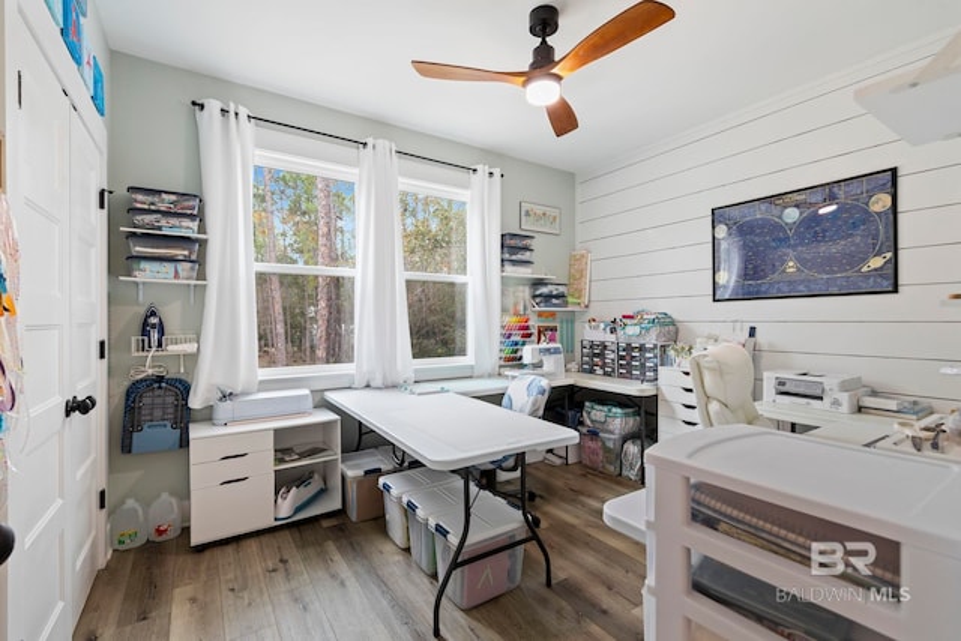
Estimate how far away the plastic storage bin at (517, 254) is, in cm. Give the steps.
Edge pixels: (501, 253), (533, 256)
Real size ≈ 29.6 cm
Size in the image = √((533 - 501)² + (256 - 253)²) = 32 px
Focal length ≈ 430 px
Distance from the camera = focal length · real size / size in the image = 430 · 29.6 / 32 = 397.8 cm
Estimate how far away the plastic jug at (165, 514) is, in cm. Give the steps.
Edge pixels: (165, 492), (165, 541)
Real size ≈ 27.3 cm
Size in the image = 541 - 492 = 49 px
Distance from the camera = focal length · real size / size in the image = 430 · 27.3 / 49 = 239.6 cm
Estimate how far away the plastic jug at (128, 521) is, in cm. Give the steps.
Edge pixels: (128, 498), (128, 549)
Real size ≈ 27.8 cm
Size in the image = 549 - 498 = 51 px
Distance from the camera = focal length · real size / size in the image = 430 · 27.8 / 51 = 234.4 cm
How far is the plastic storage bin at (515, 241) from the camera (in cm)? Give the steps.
Edge pixels: (501, 239), (533, 242)
Real size ≈ 29.5 cm
Size in the image = √((533 - 501)² + (242 - 239)²) = 32 px
Distance from the camera = focal length · real size / size in the image = 430 · 29.5 / 32 = 396.4 cm
